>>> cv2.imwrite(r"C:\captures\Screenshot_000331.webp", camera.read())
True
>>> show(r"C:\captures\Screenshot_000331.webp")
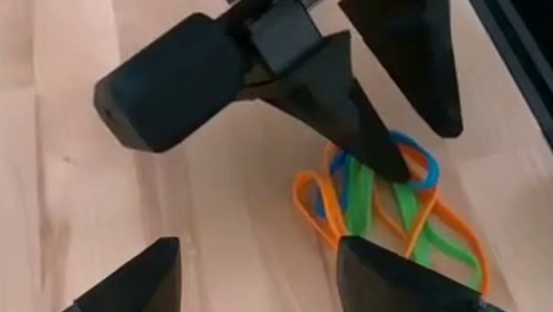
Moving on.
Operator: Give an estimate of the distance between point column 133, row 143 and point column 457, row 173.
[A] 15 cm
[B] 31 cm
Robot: A
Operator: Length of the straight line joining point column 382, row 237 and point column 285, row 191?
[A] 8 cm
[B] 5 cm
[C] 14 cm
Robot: B
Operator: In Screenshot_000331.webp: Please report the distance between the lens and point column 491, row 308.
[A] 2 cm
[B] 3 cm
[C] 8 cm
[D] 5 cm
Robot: C
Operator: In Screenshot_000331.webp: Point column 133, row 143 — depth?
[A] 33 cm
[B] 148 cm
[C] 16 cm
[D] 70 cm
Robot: C
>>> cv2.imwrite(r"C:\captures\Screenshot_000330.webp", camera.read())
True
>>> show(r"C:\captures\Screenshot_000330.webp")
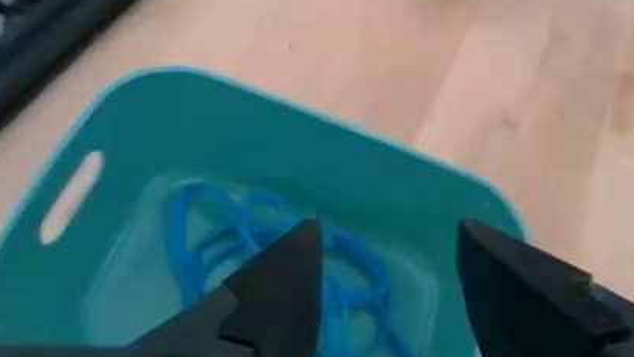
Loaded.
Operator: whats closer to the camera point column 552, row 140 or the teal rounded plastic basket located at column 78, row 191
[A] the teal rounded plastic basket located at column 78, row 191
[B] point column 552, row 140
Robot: A
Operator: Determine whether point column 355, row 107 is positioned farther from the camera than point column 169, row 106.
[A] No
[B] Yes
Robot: B
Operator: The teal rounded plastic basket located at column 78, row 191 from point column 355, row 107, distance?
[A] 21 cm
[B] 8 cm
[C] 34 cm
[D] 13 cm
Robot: D
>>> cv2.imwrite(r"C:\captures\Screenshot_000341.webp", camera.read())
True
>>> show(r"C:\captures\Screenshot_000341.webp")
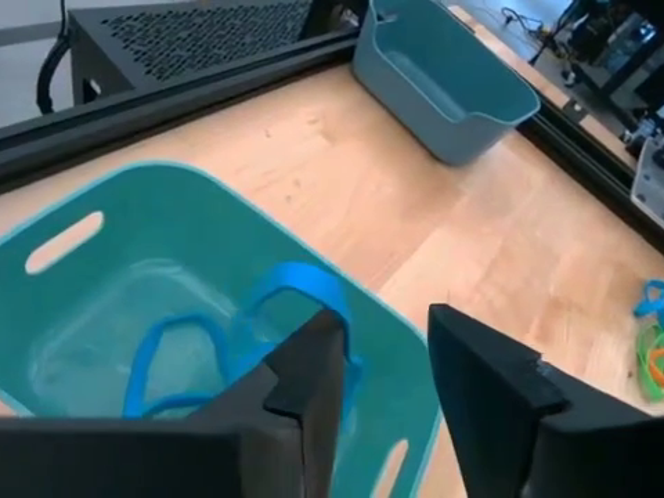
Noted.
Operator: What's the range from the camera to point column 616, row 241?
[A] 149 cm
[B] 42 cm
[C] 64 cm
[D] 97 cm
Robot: B
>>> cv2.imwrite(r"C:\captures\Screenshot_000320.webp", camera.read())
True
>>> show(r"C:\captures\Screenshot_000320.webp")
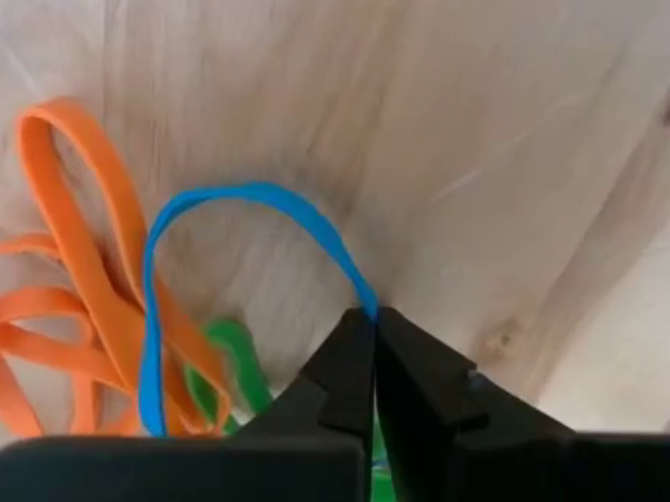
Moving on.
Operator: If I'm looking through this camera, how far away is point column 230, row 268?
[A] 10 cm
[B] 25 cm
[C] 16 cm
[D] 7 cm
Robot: A
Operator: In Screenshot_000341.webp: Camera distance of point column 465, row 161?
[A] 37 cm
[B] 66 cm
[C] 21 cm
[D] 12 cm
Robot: A
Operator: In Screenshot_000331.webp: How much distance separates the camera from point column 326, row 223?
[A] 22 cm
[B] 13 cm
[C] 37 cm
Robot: A
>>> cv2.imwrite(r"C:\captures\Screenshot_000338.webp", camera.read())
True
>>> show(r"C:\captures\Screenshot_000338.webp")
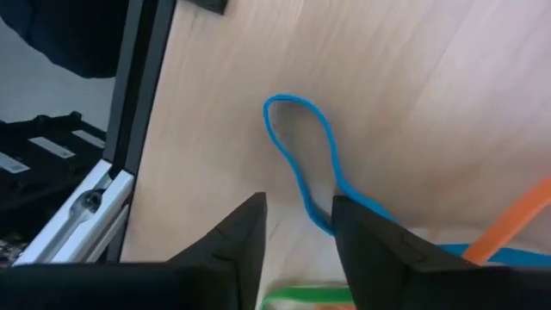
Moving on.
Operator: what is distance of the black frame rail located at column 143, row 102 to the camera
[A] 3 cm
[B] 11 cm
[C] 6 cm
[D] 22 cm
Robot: B
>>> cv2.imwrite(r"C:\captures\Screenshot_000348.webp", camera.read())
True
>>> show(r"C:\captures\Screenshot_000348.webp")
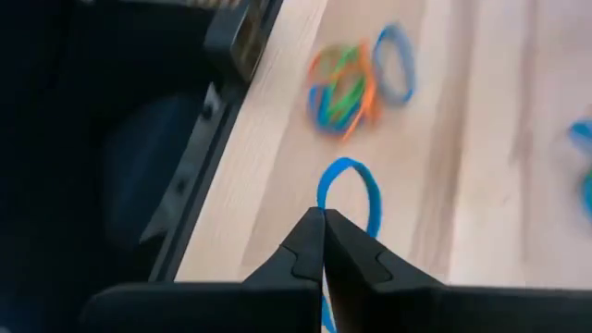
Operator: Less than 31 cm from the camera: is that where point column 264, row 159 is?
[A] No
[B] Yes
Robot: B
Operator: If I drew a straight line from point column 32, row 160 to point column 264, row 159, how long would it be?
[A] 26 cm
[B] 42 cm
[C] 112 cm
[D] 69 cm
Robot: B
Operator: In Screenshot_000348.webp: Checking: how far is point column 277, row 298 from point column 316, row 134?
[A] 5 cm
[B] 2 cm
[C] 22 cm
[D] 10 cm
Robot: C
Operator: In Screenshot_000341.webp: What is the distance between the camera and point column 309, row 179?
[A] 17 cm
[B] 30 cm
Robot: B
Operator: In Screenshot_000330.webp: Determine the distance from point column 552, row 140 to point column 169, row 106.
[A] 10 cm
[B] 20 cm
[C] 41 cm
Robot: B
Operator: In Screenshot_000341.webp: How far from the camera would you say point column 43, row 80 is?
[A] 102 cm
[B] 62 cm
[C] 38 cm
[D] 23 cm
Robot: A
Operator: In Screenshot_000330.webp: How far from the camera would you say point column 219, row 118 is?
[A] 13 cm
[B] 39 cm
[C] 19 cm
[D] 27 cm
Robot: C
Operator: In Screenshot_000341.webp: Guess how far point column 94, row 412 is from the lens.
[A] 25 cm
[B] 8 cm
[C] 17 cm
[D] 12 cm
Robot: C
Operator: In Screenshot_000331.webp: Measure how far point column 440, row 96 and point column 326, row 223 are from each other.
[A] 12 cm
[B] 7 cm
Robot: B
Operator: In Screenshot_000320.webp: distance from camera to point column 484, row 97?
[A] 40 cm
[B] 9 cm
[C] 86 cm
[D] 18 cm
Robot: B
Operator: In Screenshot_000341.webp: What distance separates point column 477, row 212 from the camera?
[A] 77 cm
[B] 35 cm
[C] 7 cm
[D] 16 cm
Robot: B
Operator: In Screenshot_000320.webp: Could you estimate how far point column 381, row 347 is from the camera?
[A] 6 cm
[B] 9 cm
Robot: B
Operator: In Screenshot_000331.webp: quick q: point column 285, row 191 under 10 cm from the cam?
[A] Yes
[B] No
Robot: B
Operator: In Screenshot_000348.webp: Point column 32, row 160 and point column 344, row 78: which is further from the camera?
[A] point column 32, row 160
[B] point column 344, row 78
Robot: A
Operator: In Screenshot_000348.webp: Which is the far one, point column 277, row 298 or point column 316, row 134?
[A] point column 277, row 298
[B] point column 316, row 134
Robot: B
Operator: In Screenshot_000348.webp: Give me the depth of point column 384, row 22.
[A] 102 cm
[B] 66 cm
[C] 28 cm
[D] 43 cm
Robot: C
